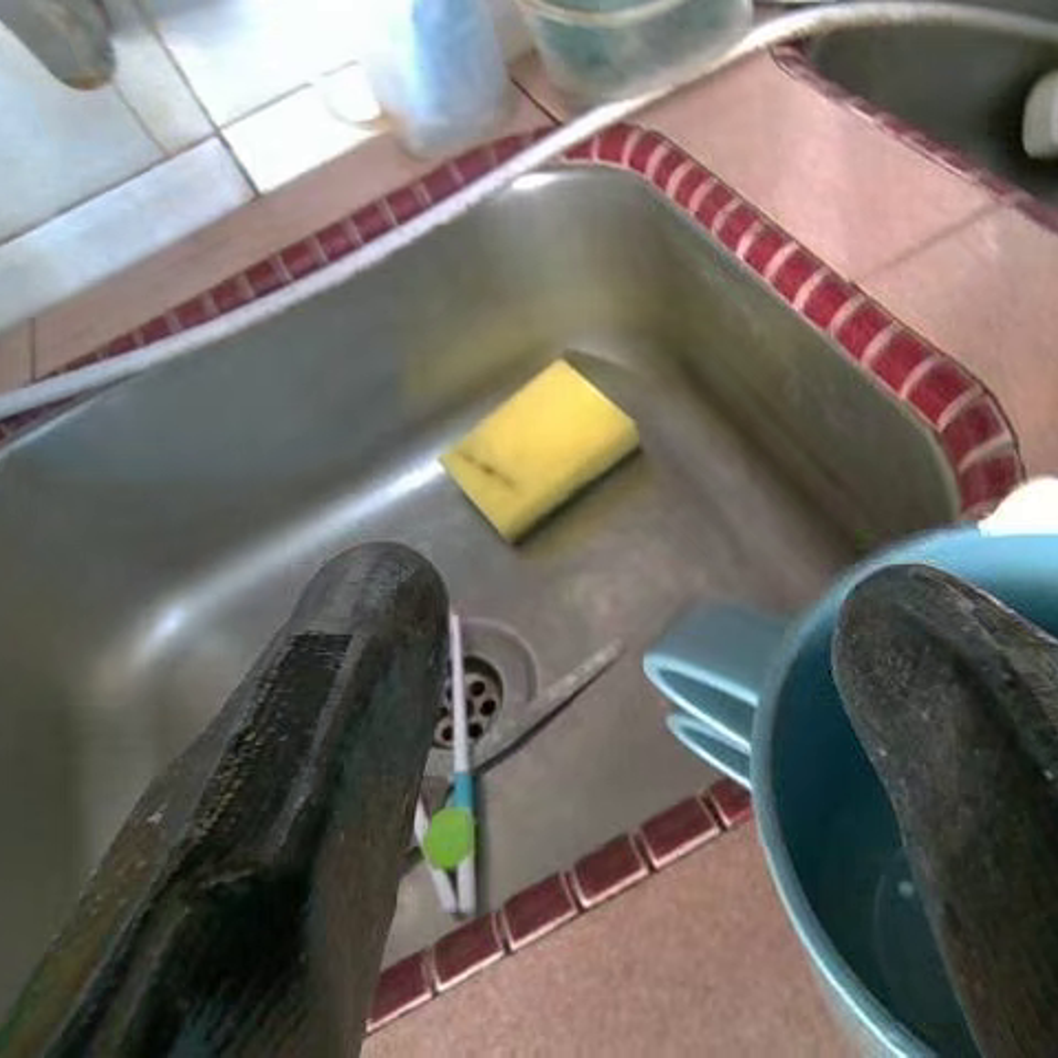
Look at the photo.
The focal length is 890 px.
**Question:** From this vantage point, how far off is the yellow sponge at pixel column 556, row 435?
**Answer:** 492 mm

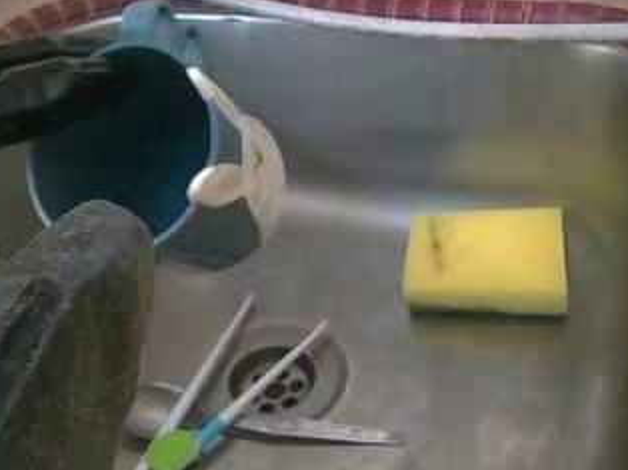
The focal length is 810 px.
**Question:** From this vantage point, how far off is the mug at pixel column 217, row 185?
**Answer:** 272 mm

